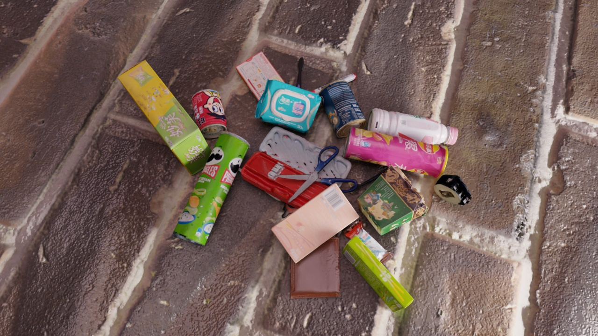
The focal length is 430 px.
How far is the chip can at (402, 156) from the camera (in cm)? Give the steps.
Edges: (346, 140), (447, 162)
Actual size across the line of sight ≈ 22.2 cm
Size in pixels = sqrt((447 - 346)^2 + (162 - 140)^2) = 103 px
Distance from the camera = focal length * actual size / size in pixels = 430 * 22.2 / 103 = 92.7 cm
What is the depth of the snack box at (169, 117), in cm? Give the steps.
Edges: (130, 68), (203, 167)
Actual size across the line of sight ≈ 26.2 cm
Size in pixels = sqrt((203 - 130)^2 + (167 - 68)^2) = 123 px
Distance from the camera = focal length * actual size / size in pixels = 430 * 26.2 / 123 = 91.6 cm
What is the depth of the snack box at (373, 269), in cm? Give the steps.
Edges: (347, 242), (405, 307)
Actual size across the line of sight ≈ 17.0 cm
Size in pixels = sqrt((405 - 347)^2 + (307 - 242)^2) = 87 px
Distance from the camera = focal length * actual size / size in pixels = 430 * 17.0 / 87 = 84.0 cm
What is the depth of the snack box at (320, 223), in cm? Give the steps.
Edges: (282, 246), (347, 199)
Actual size across the line of sight ≈ 15.8 cm
Size in pixels = sqrt((347 - 282)^2 + (246 - 199)^2) = 80 px
Distance from the camera = focal length * actual size / size in pixels = 430 * 15.8 / 80 = 84.9 cm
